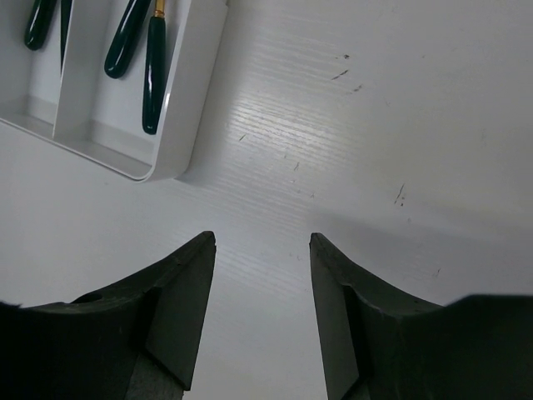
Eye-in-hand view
lateral offset of the white tray at pixel (84, 112) from the gripper fingers, in meters? Digits only. Use signs: + is left.
Answer: 0.158
What distance along the pointing axis separates the jaws from the white tray at pixel (84, 112), in meters? Digits only.
Answer: 0.152
